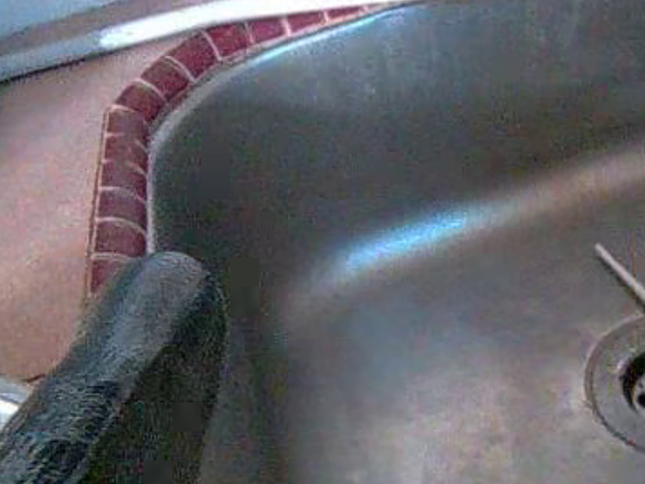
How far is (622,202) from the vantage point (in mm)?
408

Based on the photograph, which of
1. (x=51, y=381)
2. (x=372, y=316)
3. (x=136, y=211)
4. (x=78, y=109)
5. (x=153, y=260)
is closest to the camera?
(x=51, y=381)

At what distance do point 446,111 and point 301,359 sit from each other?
0.145 m

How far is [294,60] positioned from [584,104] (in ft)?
0.520

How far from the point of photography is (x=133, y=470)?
0.072 meters

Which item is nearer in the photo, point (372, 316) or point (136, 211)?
point (136, 211)

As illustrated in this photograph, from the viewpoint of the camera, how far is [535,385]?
1.141ft

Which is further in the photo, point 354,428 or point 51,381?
point 354,428

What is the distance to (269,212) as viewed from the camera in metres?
0.361

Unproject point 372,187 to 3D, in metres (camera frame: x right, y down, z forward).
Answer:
(0.027, -0.028, 0.391)

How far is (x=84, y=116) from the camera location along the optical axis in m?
0.318

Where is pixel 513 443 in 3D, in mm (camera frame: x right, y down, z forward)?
(88, 94, 328)

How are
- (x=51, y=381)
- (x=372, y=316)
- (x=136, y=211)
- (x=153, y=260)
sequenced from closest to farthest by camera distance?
(x=51, y=381)
(x=153, y=260)
(x=136, y=211)
(x=372, y=316)

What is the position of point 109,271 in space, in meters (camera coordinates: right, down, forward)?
(-0.066, 0.010, 0.237)

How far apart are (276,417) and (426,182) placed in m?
0.150

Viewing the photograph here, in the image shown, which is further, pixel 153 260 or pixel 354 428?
pixel 354 428

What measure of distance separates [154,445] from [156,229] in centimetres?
20.1

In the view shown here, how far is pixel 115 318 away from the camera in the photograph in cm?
8.6

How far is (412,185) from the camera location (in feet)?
1.300

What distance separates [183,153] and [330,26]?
0.090 metres

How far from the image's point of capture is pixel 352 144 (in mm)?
374

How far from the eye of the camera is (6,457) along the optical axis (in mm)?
66

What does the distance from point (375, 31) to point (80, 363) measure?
29.1cm
